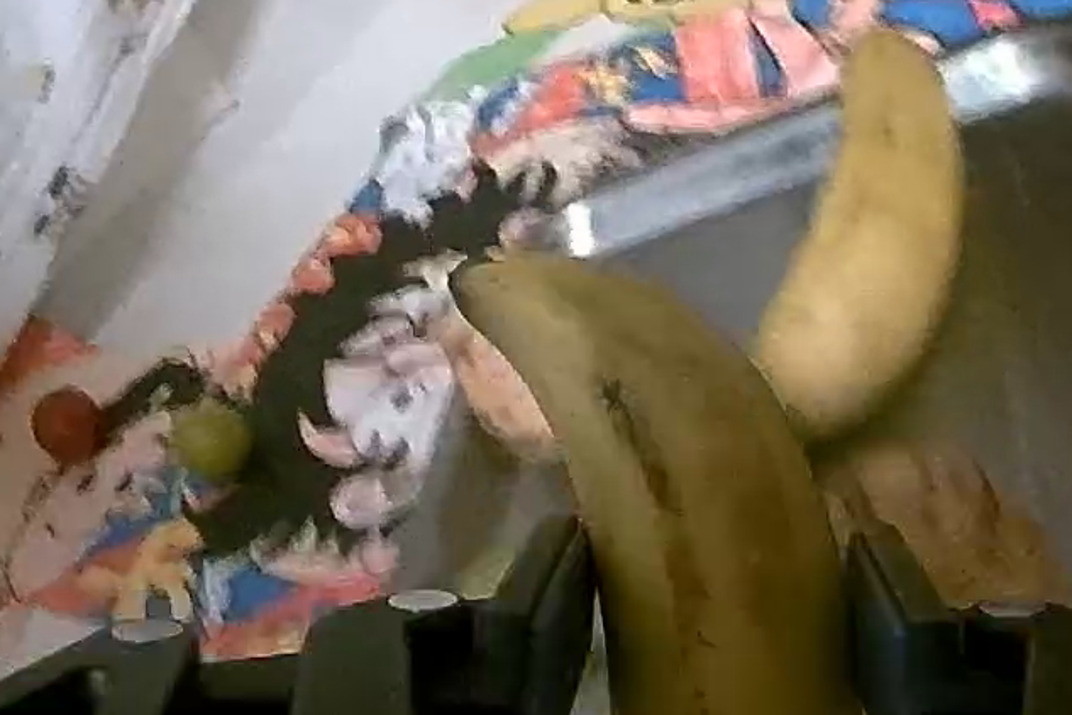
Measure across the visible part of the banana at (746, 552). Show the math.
Real size: about 2.4 cm
Endpoints: (597, 593), (829, 530)
Apparent size = sqrt((829 - 597)^2 + (593 - 530)^2) = 240 px
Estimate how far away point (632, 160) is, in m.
0.434
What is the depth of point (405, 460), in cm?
35.8
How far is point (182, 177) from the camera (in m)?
0.586
